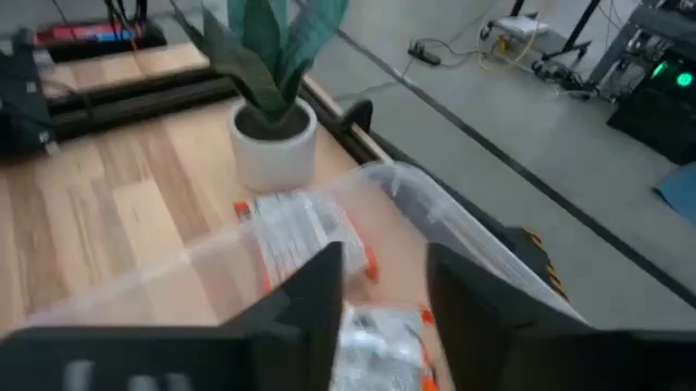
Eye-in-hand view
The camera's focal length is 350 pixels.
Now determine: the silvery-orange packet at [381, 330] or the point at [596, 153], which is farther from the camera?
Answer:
the point at [596, 153]
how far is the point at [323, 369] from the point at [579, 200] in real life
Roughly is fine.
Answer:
7 feet
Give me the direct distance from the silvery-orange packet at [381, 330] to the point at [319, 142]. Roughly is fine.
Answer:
1 foot
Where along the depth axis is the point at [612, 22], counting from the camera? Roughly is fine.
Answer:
10 feet
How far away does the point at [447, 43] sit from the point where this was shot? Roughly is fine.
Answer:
10 feet
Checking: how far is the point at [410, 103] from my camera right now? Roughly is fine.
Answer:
8 feet
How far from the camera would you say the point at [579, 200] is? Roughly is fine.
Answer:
6 feet
